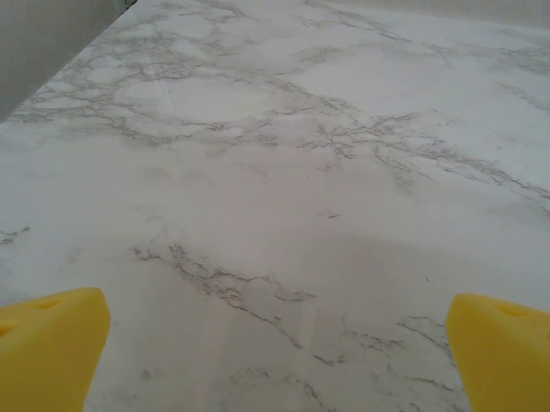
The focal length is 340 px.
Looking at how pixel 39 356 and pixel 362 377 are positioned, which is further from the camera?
pixel 362 377

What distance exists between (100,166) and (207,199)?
76 mm

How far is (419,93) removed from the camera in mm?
265

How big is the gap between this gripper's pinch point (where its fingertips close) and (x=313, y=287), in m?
0.08

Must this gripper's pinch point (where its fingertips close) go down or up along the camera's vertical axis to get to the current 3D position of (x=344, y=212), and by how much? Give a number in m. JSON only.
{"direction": "up", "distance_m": 0.026}

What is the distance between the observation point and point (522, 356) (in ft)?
0.22

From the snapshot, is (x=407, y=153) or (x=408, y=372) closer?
(x=408, y=372)

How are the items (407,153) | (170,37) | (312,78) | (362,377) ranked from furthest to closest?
(170,37)
(312,78)
(407,153)
(362,377)

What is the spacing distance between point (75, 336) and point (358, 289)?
12.6 centimetres

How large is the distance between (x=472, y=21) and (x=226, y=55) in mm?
255

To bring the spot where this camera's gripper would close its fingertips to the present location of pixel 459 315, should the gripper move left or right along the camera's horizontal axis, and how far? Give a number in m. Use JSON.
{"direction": "right", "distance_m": 0.048}

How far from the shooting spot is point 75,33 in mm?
333

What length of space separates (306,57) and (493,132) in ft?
0.53

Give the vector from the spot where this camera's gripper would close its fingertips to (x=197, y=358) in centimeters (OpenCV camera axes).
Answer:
(-3.5, 3.8, 5.3)

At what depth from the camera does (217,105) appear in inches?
9.95

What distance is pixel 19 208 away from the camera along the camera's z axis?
0.19 m

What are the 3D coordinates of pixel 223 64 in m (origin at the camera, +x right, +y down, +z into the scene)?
(-0.043, -0.120, 0.285)

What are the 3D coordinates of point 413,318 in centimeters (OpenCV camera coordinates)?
(6.7, 5.4, 16.0)

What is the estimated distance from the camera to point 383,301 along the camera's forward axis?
6.47 inches

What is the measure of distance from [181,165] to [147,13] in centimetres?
22.1

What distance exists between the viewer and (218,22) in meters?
0.33

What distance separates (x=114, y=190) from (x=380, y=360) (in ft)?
0.57

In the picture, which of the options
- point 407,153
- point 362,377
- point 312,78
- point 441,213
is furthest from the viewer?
point 312,78

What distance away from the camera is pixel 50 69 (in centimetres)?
30.2

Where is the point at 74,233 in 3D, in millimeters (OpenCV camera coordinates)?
(-111, 15, 185)

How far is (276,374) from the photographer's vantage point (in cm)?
14.4
